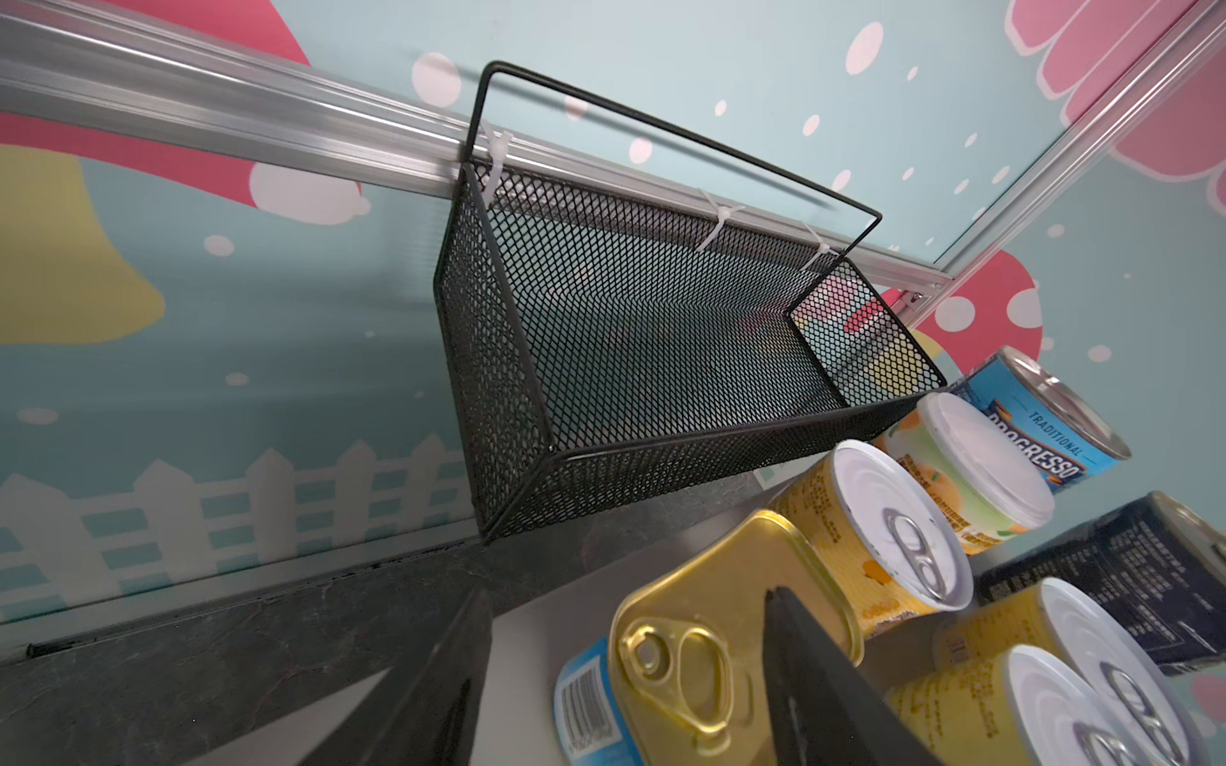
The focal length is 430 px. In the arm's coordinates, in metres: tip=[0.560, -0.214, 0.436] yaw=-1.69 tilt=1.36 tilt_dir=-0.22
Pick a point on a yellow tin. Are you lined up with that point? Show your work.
Yellow tin: pixel (875, 528)
Spot straight below the gripper: (519, 710)
Gap right in the image: about 0.126 m
Gap up in the image: about 0.058 m
Image right, in the arm's axes = (cos(yaw), sin(yaw)) = (cos(-1.69), sin(-1.69)) = (-0.119, -0.993)
Image up, in the arm's axes = (-sin(yaw), cos(yaw)) = (0.993, -0.119)
Move = gap right * image right + gap up * image up = 0.126 * (-0.119, -0.993) + 0.058 * (0.993, -0.119) = (0.043, -0.132) m
New position = tip + move = (0.560, -0.214) + (0.043, -0.132) = (0.603, -0.346) m
Length of the move = sqrt(0.043^2 + (-0.132)^2) = 0.139 m
Lined up (within 0.02 m)? 0.139 >= 0.02, so no
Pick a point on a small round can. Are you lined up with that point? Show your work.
Small round can: pixel (1066, 440)
Spot straight below the gripper: (519, 710)
Gap right in the image: about 0.268 m
Gap up in the image: about 0.121 m
Image right, in the arm's axes = (cos(yaw), sin(yaw)) = (cos(-1.69), sin(-1.69)) = (-0.119, -0.993)
Image up, in the arm's axes = (-sin(yaw), cos(yaw)) = (0.993, -0.119)
Move = gap right * image right + gap up * image up = 0.268 * (-0.119, -0.993) + 0.121 * (0.993, -0.119) = (0.088, -0.281) m
New position = tip + move = (0.560, -0.214) + (0.088, -0.281) = (0.648, -0.495) m
Length of the move = sqrt(0.088^2 + (-0.281)^2) = 0.294 m
Lined up (within 0.02 m)? 0.294 >= 0.02, so no
